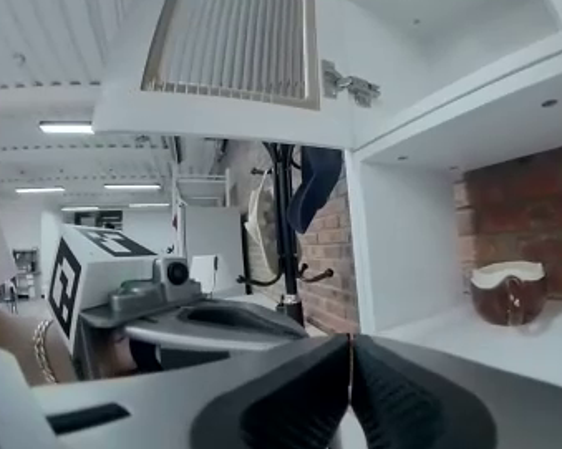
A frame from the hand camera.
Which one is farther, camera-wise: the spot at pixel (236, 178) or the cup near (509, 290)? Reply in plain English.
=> Given the spot at pixel (236, 178) and the cup near (509, 290), the farther one from the lens is the spot at pixel (236, 178).
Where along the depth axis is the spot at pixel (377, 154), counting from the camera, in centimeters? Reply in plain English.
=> The spot at pixel (377, 154) has a depth from the camera of 28.4 centimeters.
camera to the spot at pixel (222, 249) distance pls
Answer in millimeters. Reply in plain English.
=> The spot at pixel (222, 249) lies at roughly 2302 millimeters from the camera.
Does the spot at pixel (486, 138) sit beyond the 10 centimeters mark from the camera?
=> yep
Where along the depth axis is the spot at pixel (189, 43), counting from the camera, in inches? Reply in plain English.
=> The z-distance from the camera to the spot at pixel (189, 43) is 10.3 inches.
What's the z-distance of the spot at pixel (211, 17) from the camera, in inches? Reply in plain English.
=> From the lens, the spot at pixel (211, 17) is about 10.7 inches away.
